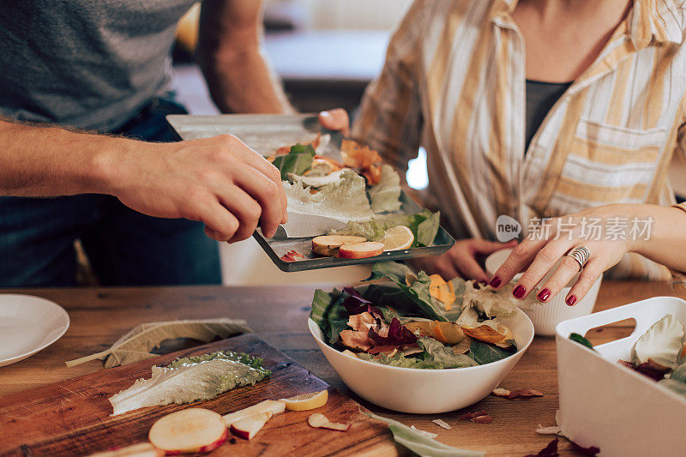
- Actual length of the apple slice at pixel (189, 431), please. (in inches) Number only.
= 2.6
